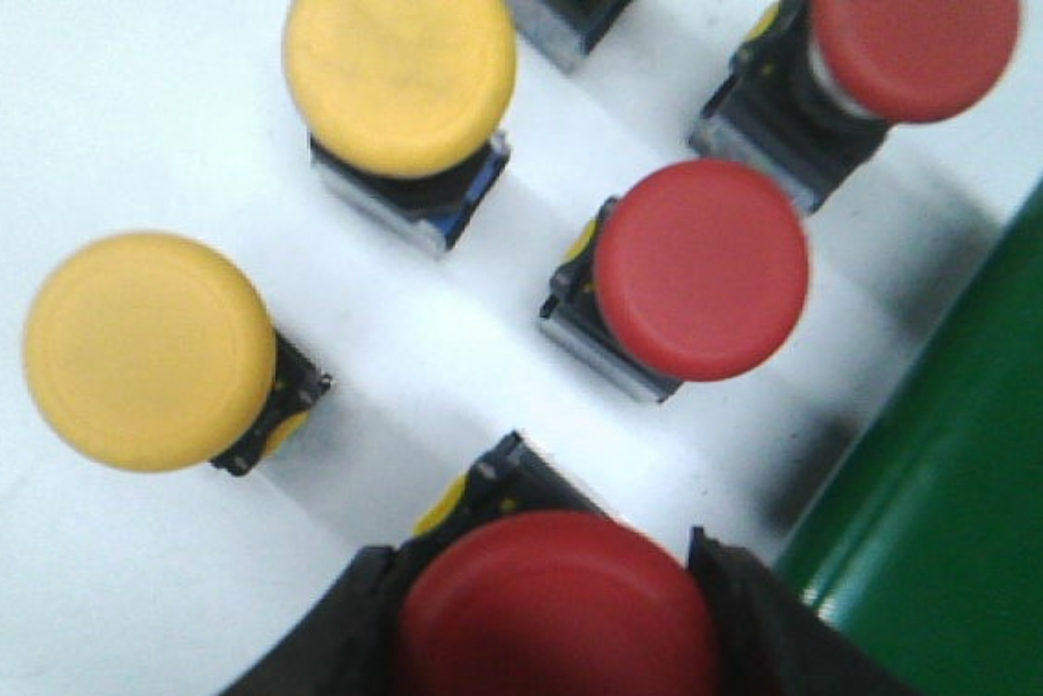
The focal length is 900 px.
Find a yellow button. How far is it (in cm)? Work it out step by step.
Pixel: (151, 338)
Edge pixels: (149, 234), (149, 471)
Apparent size = 471 - 234 = 237 px
Real size ≈ 3.8 cm
Depth = focal length * real size / apparent size = 900 * 3.8 / 237 = 14.4 cm
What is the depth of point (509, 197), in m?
0.23
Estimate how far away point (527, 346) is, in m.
0.23
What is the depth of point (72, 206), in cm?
21.6
